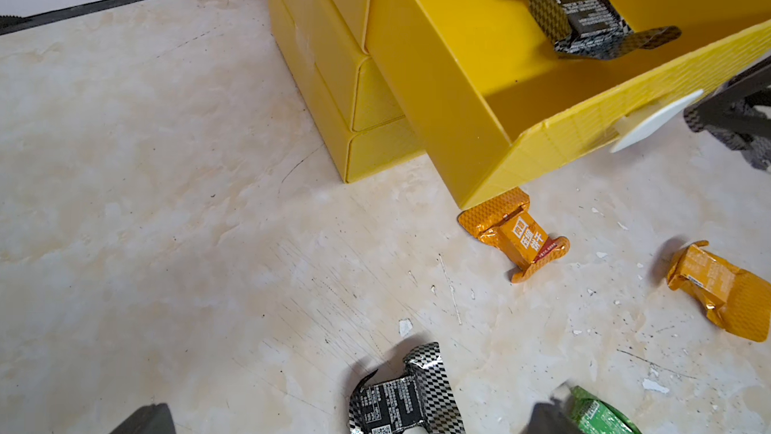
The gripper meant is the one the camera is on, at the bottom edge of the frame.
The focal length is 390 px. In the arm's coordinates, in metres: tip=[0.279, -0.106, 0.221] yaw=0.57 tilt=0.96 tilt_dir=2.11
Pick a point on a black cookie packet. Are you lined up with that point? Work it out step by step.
Black cookie packet: at (396, 404)
Going straight down, the gripper lands at: (327, 429)
Gap right in the image ≈ 0.048 m
Gap up in the image ≈ 0.014 m
Image right, in the arm's axes = (cos(yaw), sin(yaw)) = (cos(0.57), sin(0.57)) = (0.842, 0.540)
Image up, in the arm's axes = (-sin(yaw), cos(yaw)) = (-0.540, 0.842)
Move = gap right * image right + gap up * image up = 0.048 * (0.842, 0.540) + 0.014 * (-0.540, 0.842) = (0.033, 0.038) m
Target = tip + move = (0.279, -0.106) + (0.033, 0.038) = (0.312, -0.068) m
Distance to move = sqrt(0.033^2 + 0.038^2) = 0.050 m
Lined up (within 0.02 m)? 0.050 >= 0.02, so no
